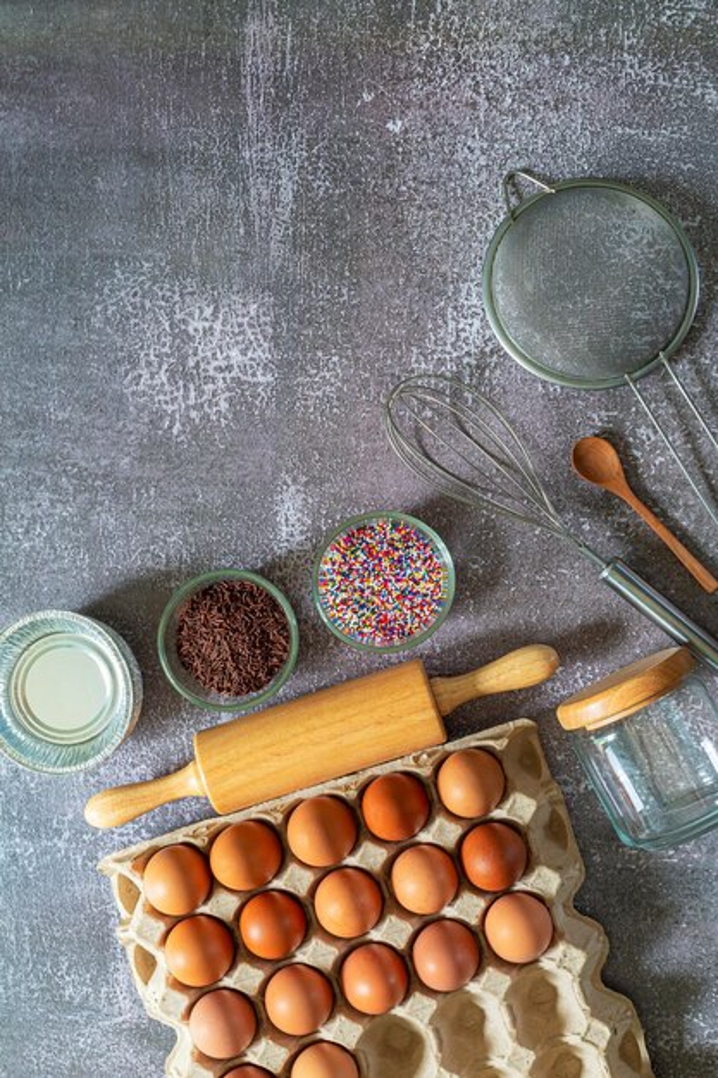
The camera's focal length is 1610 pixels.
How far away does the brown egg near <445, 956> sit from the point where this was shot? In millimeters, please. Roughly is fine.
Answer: Around 985 millimetres
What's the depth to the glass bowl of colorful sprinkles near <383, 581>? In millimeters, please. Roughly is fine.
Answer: Around 1029 millimetres
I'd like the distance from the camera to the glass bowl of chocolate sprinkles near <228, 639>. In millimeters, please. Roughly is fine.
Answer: Around 1021 millimetres
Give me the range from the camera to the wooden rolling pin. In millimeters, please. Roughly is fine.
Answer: Around 1000 millimetres
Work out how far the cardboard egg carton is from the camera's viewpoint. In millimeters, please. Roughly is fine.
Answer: Around 1002 millimetres
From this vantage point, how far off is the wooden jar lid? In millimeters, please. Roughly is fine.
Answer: Around 964 millimetres
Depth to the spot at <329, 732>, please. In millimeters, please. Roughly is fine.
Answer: Around 1000 millimetres
